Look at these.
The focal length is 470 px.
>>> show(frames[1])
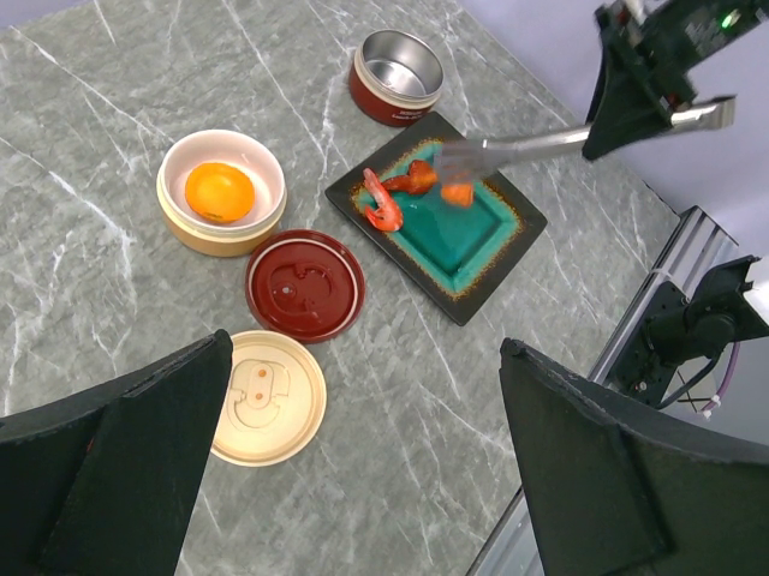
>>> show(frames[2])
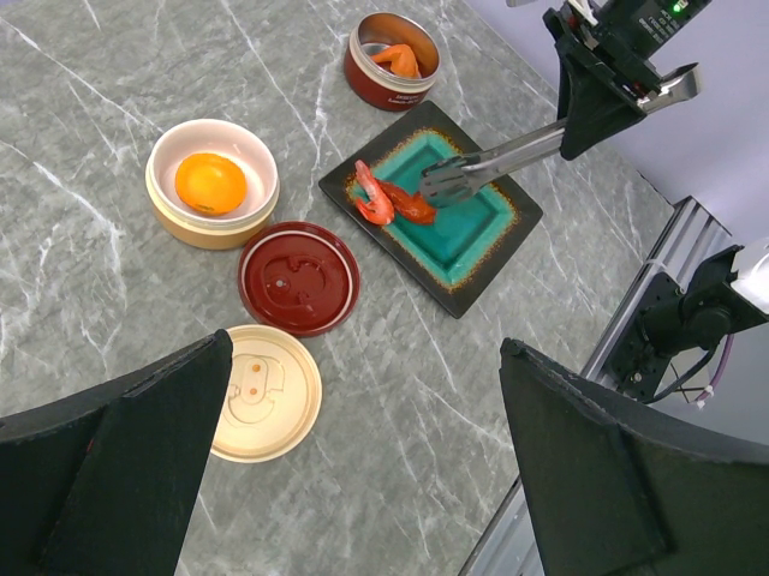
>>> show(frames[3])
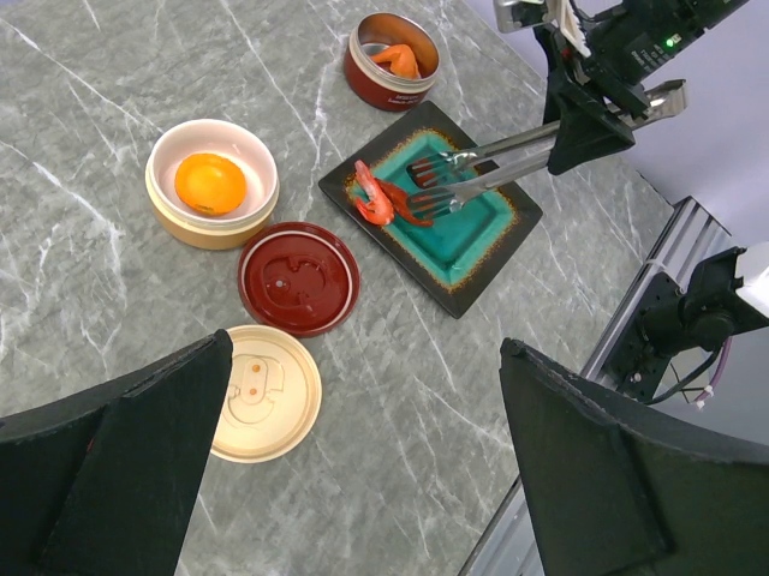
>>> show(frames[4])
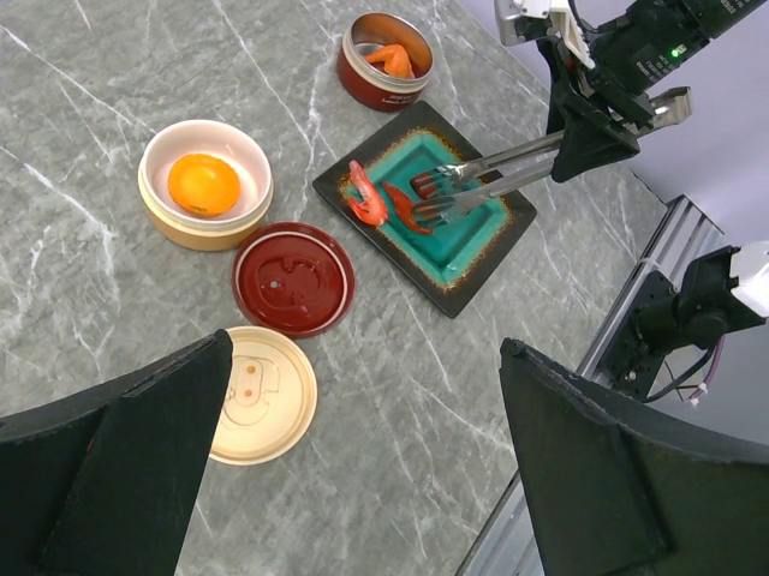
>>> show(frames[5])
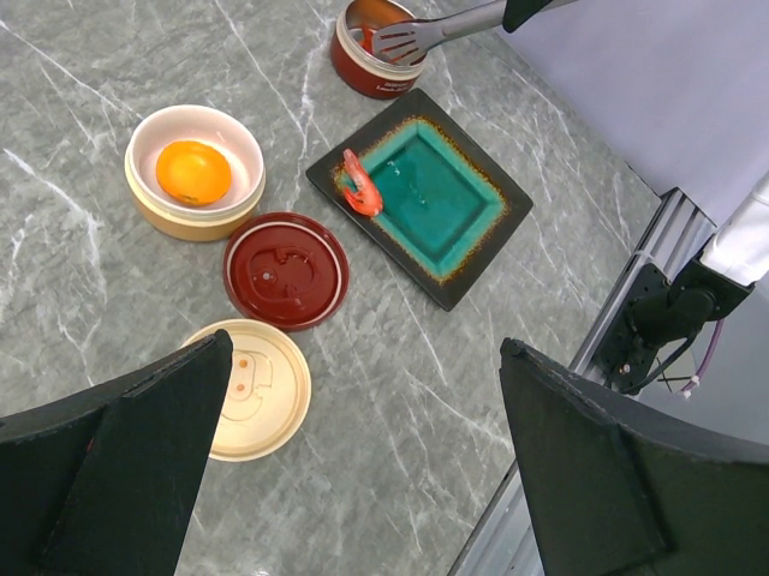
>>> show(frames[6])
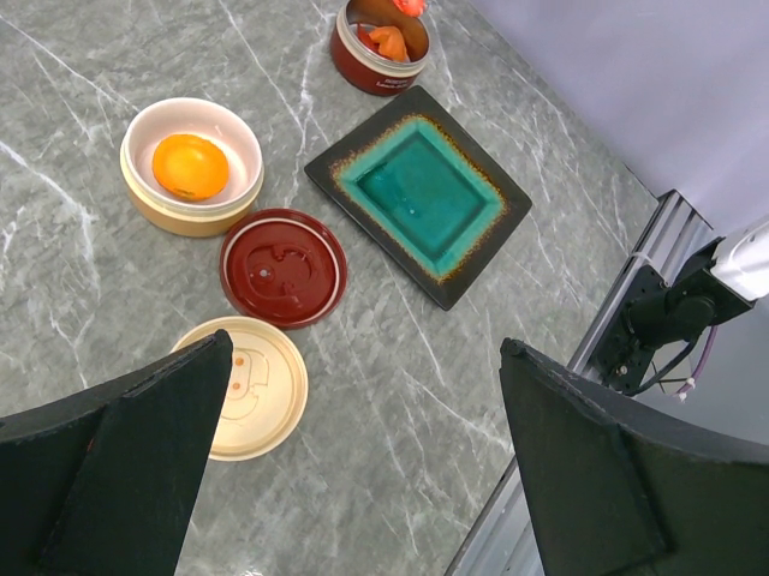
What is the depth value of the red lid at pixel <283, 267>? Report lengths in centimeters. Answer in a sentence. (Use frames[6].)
In camera coordinates, the red lid at pixel <283, 267> has a depth of 44.8 centimeters.
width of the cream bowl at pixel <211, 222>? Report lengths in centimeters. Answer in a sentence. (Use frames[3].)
A grasp on the cream bowl at pixel <211, 222> requires a jaw opening of about 11.3 centimeters.
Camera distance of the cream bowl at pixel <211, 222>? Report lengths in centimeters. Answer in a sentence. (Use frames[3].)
The depth of the cream bowl at pixel <211, 222> is 40.5 centimeters.
